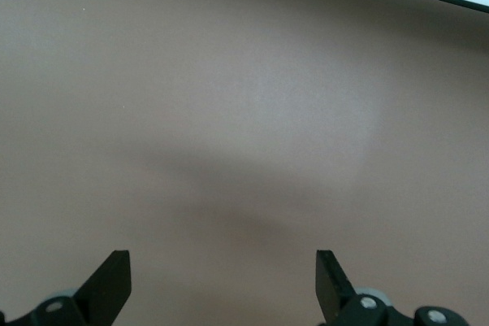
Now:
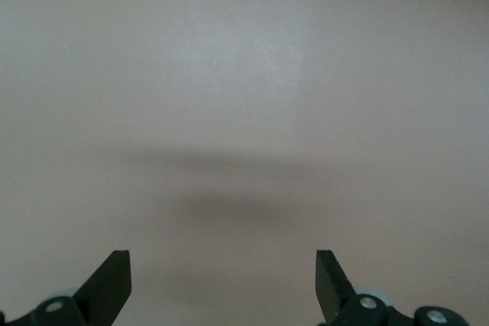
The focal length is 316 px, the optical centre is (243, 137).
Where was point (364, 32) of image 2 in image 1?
[433, 142]
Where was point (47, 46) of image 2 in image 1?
[106, 103]
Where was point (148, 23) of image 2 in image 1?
[209, 97]
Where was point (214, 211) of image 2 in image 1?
[240, 302]
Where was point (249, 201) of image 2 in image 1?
[280, 298]
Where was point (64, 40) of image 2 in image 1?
[123, 100]
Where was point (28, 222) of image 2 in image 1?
[49, 274]
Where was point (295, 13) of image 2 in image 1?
[362, 111]
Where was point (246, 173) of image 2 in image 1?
[282, 268]
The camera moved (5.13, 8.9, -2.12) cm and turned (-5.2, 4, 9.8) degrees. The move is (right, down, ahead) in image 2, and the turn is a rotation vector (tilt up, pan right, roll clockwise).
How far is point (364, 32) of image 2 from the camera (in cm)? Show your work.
Match in image 1: (433, 142)
Lens distortion: small
Without the rotation = (433, 142) rotated by (5.2, -4, -9.8) degrees = (401, 84)
Shift in y = 84 - 32 = 52 px
Pixels from centre = 84 - 137 = -53 px
Depth = (focal length * move down - pixels from centre * move ahead) / shift = (316 * 8.9 - (-53) * (-2.12)) / 52 = (2812.4 - 112.36) / 52 = 2700.04 / 52 = 51.9 cm
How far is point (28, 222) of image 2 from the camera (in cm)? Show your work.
Match in image 1: (49, 274)
Lens distortion: small
Without the rotation = (49, 274) rotated by (5.2, -4, -9.8) degrees = (50, 279)
Shift in y = 279 - 222 = 57 px
Pixels from centre = 279 - 137 = 142 px
Depth = (focal length * move down - pixels from centre * move ahead) / shift = (316 * 8.9 - 142 * (-2.12)) / 57 = (2812.4 - (-301.04)) / 57 = 3113.44 / 57 = 54.6 cm
